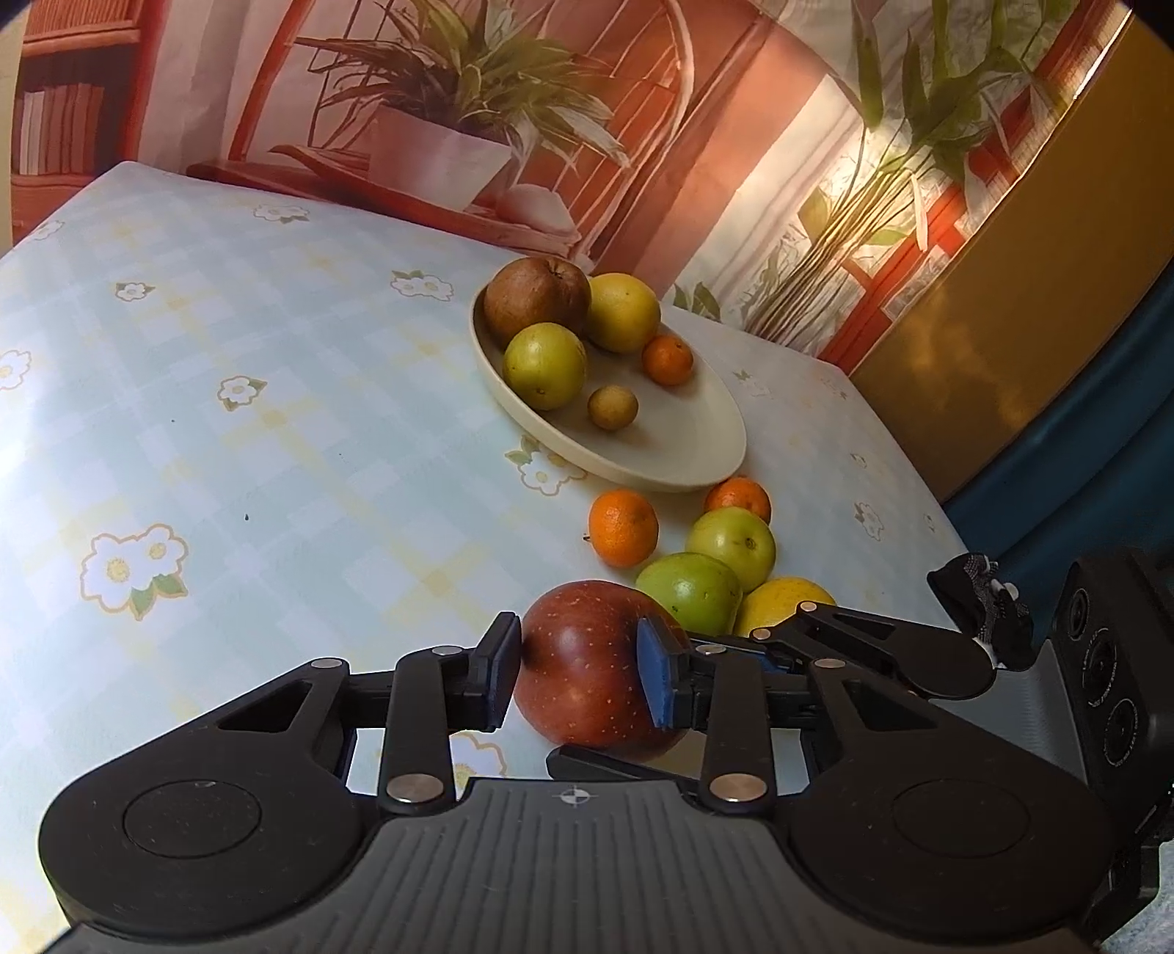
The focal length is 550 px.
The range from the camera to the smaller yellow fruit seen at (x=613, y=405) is 31 cm.
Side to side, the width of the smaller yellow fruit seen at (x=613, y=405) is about 3 cm.
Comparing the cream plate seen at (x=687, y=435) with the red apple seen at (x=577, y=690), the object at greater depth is the cream plate.
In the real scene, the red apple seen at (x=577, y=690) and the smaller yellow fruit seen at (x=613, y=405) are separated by 19 cm, point to point.
